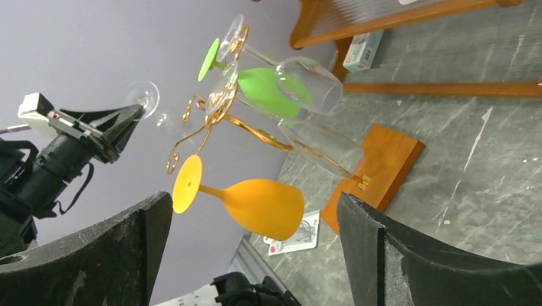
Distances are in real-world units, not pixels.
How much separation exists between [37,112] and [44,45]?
0.986ft

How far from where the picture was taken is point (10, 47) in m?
0.68

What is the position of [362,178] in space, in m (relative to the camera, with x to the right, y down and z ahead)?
(0.164, 0.046, 0.599)

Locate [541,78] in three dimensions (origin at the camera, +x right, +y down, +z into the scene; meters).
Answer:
(0.321, -0.089, 0.394)

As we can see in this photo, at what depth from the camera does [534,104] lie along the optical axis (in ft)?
1.39

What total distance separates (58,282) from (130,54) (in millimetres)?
784

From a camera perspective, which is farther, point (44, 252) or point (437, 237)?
point (437, 237)

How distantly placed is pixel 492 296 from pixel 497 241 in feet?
1.41

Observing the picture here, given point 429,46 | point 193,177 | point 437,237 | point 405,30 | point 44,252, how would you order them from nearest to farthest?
point 44,252, point 193,177, point 437,237, point 429,46, point 405,30

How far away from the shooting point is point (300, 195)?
485mm

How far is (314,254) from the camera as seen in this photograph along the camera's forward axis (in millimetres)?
664

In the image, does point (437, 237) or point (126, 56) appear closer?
point (437, 237)

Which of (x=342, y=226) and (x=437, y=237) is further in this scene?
(x=437, y=237)

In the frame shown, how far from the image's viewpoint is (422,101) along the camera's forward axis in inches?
23.06

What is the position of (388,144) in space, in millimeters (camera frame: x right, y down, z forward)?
(206, -15, 586)

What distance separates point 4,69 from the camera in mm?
680

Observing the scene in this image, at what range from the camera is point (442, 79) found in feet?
1.85

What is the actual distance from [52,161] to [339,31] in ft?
1.68

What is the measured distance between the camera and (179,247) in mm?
877

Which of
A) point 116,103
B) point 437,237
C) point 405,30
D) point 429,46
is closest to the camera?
point 437,237

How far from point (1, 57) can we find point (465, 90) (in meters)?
0.87

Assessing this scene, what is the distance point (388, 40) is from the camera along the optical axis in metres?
0.74

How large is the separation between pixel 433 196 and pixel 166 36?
657mm
